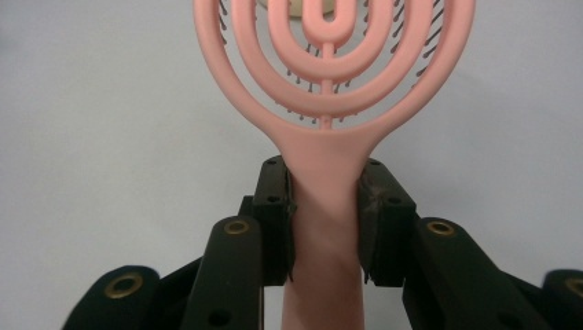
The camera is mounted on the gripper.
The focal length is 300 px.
nearer the camera, the spot at [260, 24] or the spot at [59, 241] = the spot at [59, 241]
less depth (the spot at [79, 147] vs the spot at [556, 193]) = the spot at [556, 193]
the spot at [354, 132] depth estimate = 84 mm
the spot at [547, 149] observed depth = 190 mm
